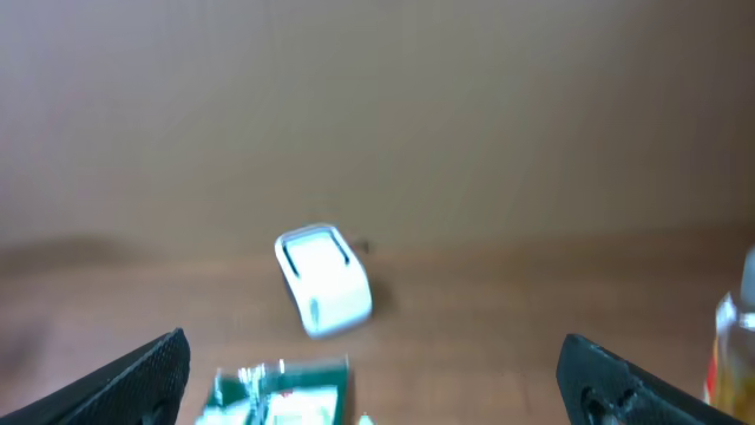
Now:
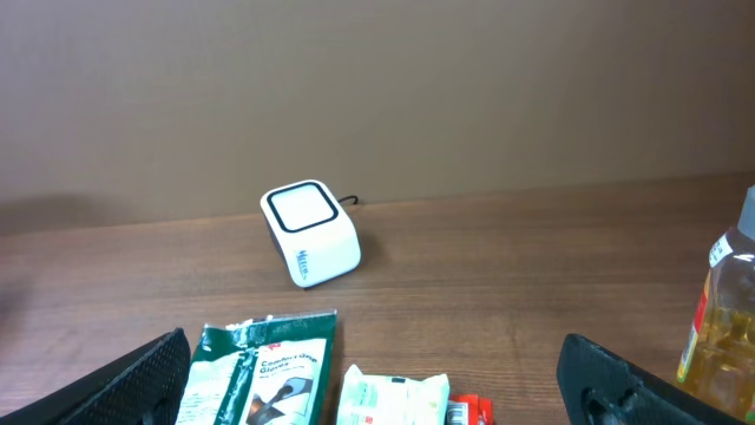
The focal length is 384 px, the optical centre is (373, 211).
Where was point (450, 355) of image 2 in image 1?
[462, 412]
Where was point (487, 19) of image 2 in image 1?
[494, 82]
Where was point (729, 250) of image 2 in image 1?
[735, 314]
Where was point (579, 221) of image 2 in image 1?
[588, 274]
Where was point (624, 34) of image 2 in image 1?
[623, 97]
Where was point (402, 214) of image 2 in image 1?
[412, 263]
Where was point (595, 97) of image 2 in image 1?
[598, 154]
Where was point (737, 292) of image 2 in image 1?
[746, 356]
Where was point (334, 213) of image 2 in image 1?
[346, 261]
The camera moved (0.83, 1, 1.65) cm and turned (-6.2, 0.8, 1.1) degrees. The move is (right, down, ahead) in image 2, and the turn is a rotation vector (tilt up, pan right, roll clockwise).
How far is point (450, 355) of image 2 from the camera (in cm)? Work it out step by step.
In image 1: (462, 412)
Lens distortion: small
Corrected for the turn = (462, 412) rotated by (6.2, -0.8, -1.1) degrees = (455, 360)
Shift in x = 455 - 450 = 5 px, too small to triangulate
Depth by eye ~ 33.0 cm
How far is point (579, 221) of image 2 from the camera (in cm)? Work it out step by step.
In image 1: (588, 274)
Lens distortion: small
Corrected for the turn = (588, 274) rotated by (6.2, -0.8, -1.1) degrees = (579, 228)
Shift in y = 228 - 221 = 7 px, too small to triangulate
Depth by eye ~ 50.2 cm
